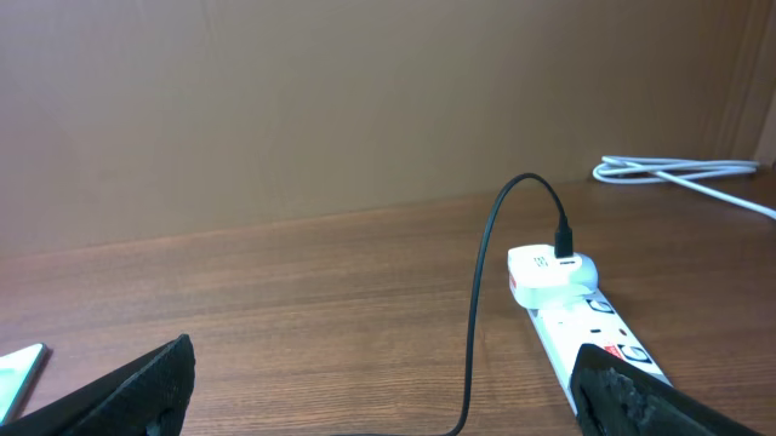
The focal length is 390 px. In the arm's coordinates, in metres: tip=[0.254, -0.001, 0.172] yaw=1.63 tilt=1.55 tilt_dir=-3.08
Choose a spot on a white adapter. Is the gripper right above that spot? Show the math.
White adapter: at (553, 284)
Where the gripper would land: below the picture
Gap right in the picture ≈ 0.120 m
Gap up in the picture ≈ 0.198 m
Picture right, in the arm's axes = (cos(yaw), sin(yaw)) = (cos(1.63), sin(1.63)) = (-0.059, 0.998)
Picture up, in the arm's axes = (-sin(yaw), cos(yaw)) = (-0.998, -0.059)
Move = gap right · picture right + gap up · picture up = 0.120 · (-0.059, 0.998) + 0.198 · (-0.998, -0.059) = (-0.205, 0.108) m
Target = tip + move = (0.254, -0.001) + (-0.205, 0.108) = (0.049, 0.107) m
Length of the move = √((-0.205)² + 0.108²) = 0.232 m
Lined up (within 0.02 m)? 0.232 ≥ 0.02, so no
